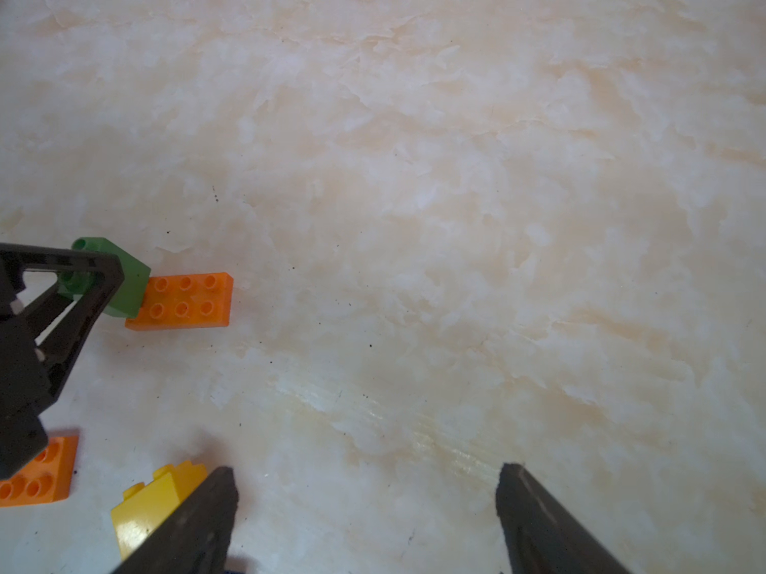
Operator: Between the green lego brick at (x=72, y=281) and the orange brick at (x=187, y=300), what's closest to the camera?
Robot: the green lego brick
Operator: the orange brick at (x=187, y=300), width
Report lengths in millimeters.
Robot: 32 millimeters
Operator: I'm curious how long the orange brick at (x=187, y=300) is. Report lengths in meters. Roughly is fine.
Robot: 0.05 meters
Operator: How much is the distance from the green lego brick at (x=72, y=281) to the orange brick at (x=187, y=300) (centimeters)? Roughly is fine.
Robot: 6 centimeters
